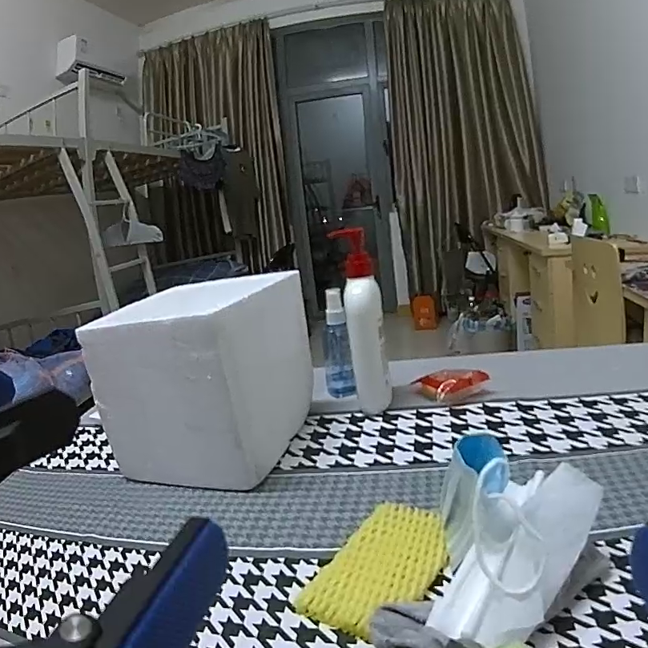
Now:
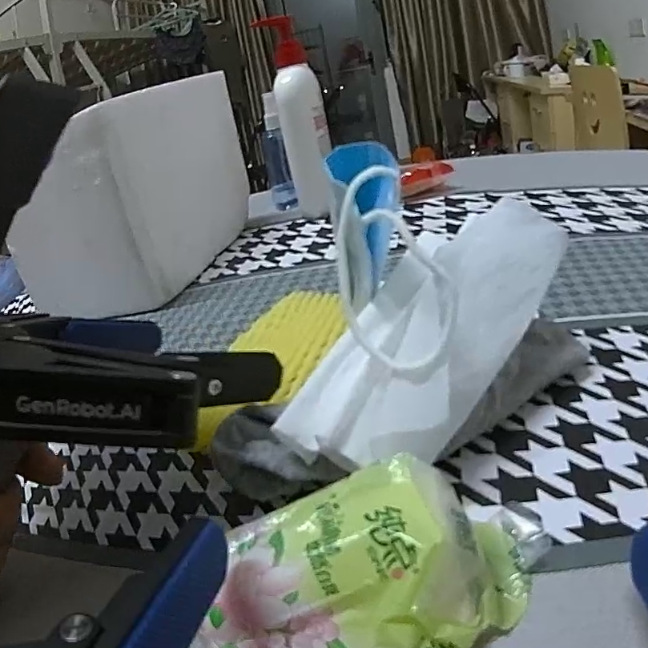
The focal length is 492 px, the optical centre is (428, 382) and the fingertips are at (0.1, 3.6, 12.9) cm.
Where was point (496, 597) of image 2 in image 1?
out of view
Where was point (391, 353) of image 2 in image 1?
[501, 579]
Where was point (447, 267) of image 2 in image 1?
[531, 519]
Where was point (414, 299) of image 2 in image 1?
[511, 540]
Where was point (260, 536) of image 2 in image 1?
out of view
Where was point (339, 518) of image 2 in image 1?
out of view
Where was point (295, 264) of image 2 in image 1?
[369, 465]
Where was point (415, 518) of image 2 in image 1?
out of view
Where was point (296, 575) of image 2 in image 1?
out of view
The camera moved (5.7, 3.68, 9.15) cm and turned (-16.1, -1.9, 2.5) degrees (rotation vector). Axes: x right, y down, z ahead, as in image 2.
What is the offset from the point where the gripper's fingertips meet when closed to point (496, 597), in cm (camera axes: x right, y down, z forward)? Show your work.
Match in image 1: out of view, so can't triangulate
Depth by eye ≈ 11.5 cm
Right of the camera ≈ 1.7 cm
Down from the camera ≈ 5.4 cm
From the fingertips = (right, down, depth) − fingertips = (1.7, 5.4, 11.5) − (0.1, 3.6, 12.9) = (1.6, 1.8, -1.4) cm
If I closed now, would that point be between the fingertips? maybe
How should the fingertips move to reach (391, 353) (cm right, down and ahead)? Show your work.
Match in image 1: (501, 579)
Lens distortion: large, but it mostly cancels out here
Without the rotation = (501, 579) rotated by (16.1, 1.9, -2.5) degrees = (518, 429)
Shift in x = 518 − 391 = 127 px
Pixels from centre = 518 − 428 = 90 px
Depth = (focal length × move right − pixels from centre × move ahead) / shift = (492 × 5.7 − 90 × 9.15) / 127 = (2804.4 − 823.5) / 127 = 1980.9 / 127 = 15.6 cm
Right of the camera = (x − centre x) × depth / focal length = (391 − 428) × 15.6 / 492 = -1.2 cm
Down from the camera = (y − centre y) × depth / focal length = (353 − 382) × 15.6 / 492 = -0.9 cm
From the fingertips = (right, down, depth) − fingertips = (-1.2, -0.9, 15.6) − (0.1, 3.6, 12.9) = (-1.3, -4.5, 2.7) cm
If I closed now, would that point be between the fingertips? no
